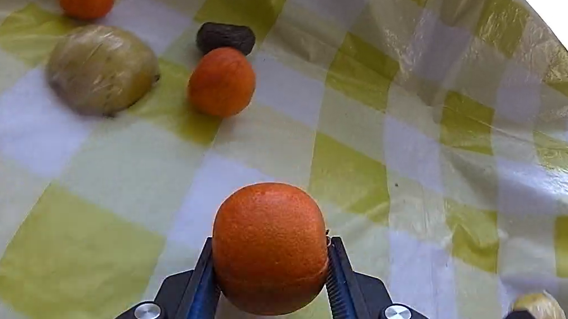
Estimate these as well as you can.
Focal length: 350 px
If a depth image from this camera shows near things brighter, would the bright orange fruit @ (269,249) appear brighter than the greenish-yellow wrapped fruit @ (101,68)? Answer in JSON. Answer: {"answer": "yes"}
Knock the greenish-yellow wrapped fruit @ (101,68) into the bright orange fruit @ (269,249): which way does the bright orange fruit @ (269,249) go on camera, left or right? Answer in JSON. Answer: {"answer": "right"}
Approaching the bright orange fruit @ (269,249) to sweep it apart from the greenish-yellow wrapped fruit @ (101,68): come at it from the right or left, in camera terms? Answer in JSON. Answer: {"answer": "left"}
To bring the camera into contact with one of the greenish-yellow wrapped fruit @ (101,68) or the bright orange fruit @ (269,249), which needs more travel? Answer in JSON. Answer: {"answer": "the greenish-yellow wrapped fruit"}
